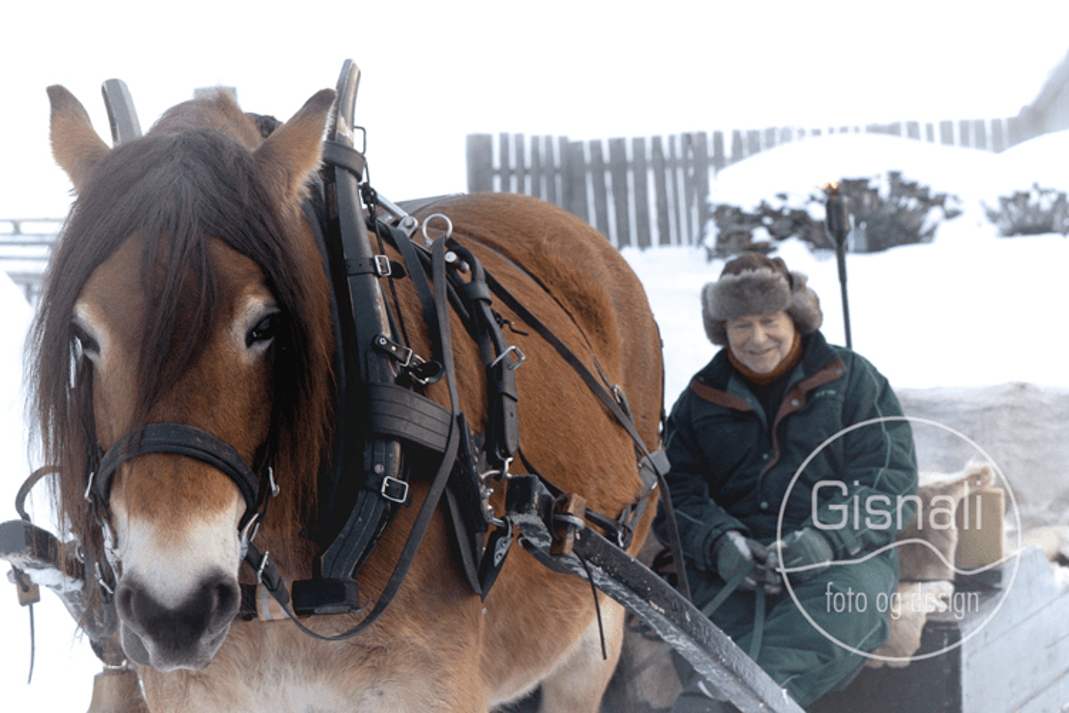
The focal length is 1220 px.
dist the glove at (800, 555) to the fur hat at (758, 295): 0.65 m
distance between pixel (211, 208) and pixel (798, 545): 1.65 m
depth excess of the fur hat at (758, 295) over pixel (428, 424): 1.13 m
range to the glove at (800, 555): 2.81 m
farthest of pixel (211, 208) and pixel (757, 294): Pixel (757, 294)
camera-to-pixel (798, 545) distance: 2.80 m
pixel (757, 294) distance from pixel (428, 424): 1.37 m
